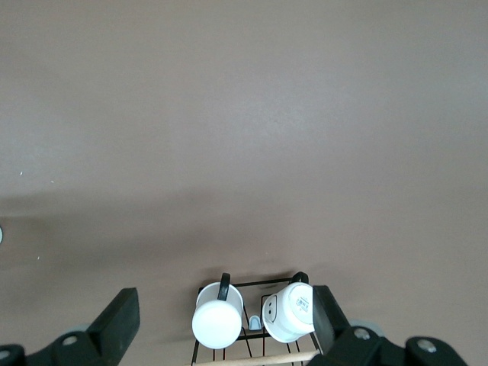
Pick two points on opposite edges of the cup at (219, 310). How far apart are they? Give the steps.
True size ≈ 8.0 cm
Edges: (196, 309), (241, 312)
Size in pixels = sqrt((241 - 196)^2 + (312 - 309)^2) = 45 px
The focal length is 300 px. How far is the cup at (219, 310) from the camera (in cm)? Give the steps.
Distance = focal length * true size / size in pixels = 300 * 8.0 / 45 = 53.3 cm
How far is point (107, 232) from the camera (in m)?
0.63
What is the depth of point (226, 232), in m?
0.64
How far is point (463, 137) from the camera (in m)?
0.64
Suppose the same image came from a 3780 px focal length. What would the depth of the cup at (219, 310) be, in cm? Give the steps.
Distance = focal length * true size / size in pixels = 3780 * 8.0 / 45 = 672.0 cm
